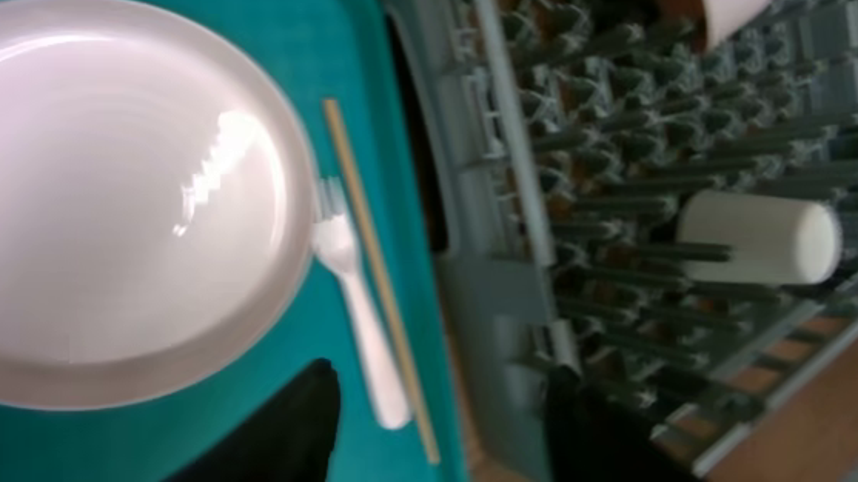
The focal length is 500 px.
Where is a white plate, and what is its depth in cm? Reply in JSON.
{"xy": [131, 171], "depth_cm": 24.5}
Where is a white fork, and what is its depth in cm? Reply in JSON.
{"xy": [335, 241], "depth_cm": 29.1}
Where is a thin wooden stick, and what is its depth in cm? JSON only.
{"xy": [335, 117], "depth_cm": 29.2}
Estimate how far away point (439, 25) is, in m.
0.268
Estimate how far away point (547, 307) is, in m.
0.248
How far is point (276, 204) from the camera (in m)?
0.277
